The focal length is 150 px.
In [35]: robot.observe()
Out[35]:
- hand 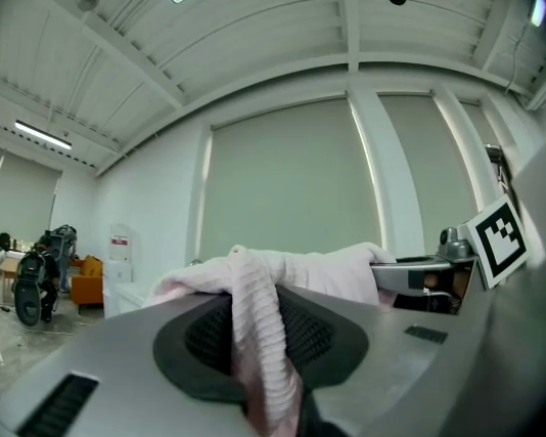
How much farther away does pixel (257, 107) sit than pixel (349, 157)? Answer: 0.9 feet.
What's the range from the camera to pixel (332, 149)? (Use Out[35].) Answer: 3.9 feet.
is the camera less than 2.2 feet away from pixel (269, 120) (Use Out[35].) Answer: No.
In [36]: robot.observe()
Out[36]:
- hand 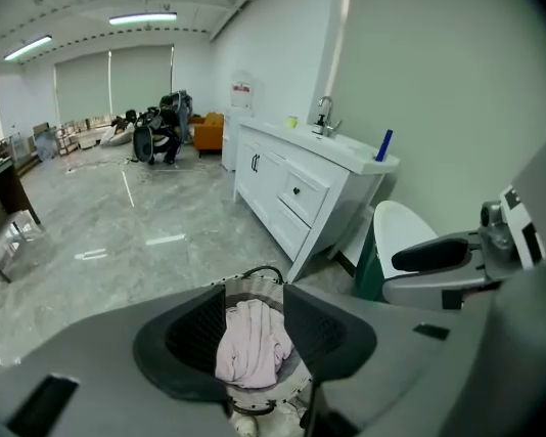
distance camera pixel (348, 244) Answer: 3.7 feet.
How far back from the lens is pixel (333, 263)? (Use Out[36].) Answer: 3.9 feet.
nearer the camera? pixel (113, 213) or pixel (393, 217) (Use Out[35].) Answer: Pixel (393, 217).
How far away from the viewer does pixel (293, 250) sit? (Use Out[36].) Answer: 2.9 feet.
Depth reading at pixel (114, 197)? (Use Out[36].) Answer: 3.8 feet.
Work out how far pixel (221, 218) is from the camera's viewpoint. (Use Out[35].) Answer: 4.5 feet.
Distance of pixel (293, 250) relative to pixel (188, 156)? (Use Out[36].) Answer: 7.9 feet.
